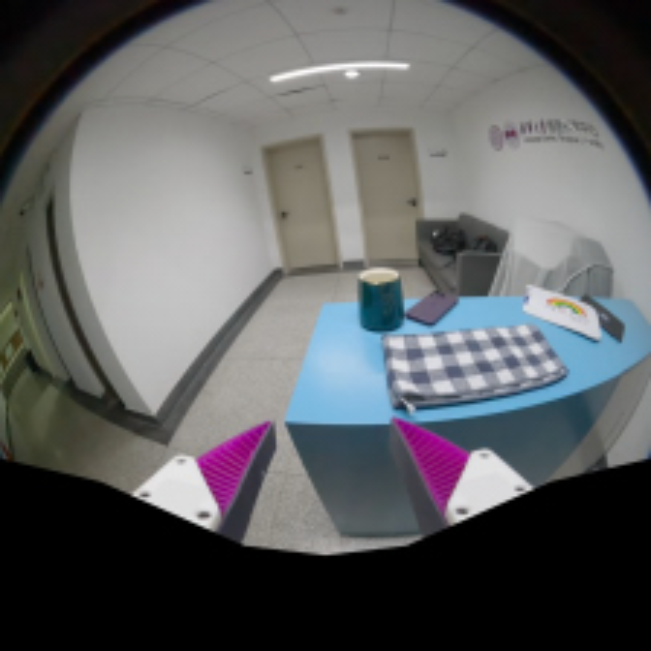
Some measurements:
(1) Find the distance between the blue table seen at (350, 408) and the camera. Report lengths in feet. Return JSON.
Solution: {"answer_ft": 1.3}
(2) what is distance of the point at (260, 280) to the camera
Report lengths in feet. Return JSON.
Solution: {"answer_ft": 11.6}
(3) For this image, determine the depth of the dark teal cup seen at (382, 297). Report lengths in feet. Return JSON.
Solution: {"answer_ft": 1.7}
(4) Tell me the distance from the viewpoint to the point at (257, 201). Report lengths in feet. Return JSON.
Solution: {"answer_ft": 11.2}
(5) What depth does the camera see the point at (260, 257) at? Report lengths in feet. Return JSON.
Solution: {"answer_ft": 11.7}
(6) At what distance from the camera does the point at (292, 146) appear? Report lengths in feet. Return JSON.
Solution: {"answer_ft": 10.3}
